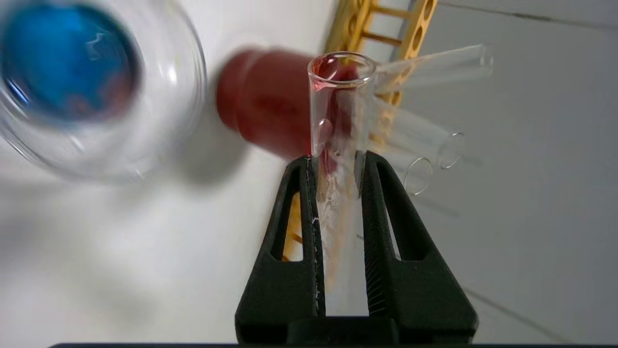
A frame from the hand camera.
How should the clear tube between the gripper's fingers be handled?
Gently, with a light, steady grip.
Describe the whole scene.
A black gripper is at a clear tube in the middle of the view, above a white surface. Behind it are a red object and a yellow rack with more clear tubes. A blurry clear round dish or container with something blue in it is on the left.
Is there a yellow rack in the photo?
Yes, there is a yellow rack near the top of the view.
Tell me: the container at (92, 82) or the surface at (379, 303), which is nearer the camera?
the surface at (379, 303)
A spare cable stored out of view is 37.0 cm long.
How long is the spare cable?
37.0 cm
